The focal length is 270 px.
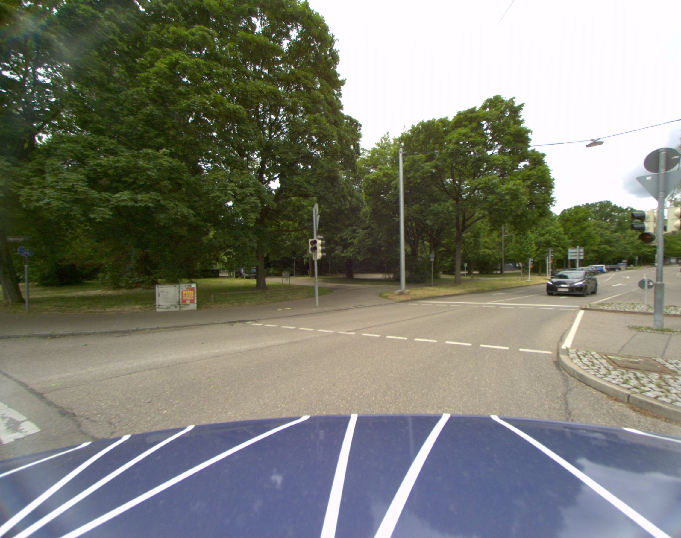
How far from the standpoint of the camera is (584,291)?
1464 cm

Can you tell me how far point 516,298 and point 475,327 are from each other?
1122 centimetres

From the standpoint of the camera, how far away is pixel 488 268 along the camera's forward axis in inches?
1942

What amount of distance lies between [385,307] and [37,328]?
1317 cm

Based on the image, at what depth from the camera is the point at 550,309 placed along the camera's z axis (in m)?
11.7

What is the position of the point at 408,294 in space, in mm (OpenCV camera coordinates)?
(4745, 1787, 18641)

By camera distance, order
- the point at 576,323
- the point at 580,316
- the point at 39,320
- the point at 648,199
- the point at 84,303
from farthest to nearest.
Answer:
the point at 84,303 > the point at 39,320 > the point at 580,316 > the point at 576,323 > the point at 648,199

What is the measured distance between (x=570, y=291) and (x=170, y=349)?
1927 cm

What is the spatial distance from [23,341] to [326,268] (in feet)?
153

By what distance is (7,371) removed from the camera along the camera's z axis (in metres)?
5.50

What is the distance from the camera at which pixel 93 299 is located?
16340 mm

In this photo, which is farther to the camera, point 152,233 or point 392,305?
point 392,305

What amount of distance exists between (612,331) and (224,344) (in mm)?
10971

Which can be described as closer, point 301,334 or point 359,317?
point 301,334

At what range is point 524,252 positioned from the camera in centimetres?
3063

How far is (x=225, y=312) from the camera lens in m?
12.0

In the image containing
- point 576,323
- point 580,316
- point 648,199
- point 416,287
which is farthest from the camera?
point 416,287

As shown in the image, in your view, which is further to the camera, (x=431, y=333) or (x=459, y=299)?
(x=459, y=299)

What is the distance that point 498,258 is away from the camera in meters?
41.9

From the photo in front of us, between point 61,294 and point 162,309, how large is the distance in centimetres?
1468

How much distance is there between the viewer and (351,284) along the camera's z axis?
27.8 meters

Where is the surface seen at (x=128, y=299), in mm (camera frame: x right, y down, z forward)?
(-12040, 1777, 16230)

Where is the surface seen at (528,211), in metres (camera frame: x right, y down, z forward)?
(13.10, -3.99, 18.34)
